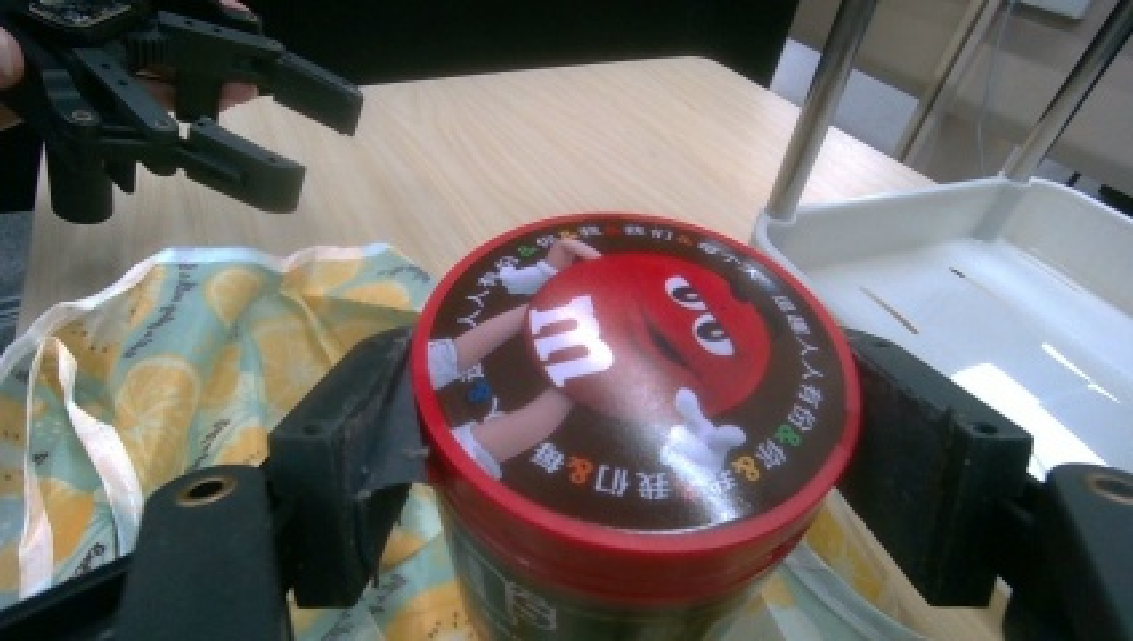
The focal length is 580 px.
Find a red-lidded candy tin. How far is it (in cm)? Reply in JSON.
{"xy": [634, 380], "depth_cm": 7.7}
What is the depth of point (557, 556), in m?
0.07
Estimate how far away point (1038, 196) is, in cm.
30.9
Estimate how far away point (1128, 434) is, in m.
0.23
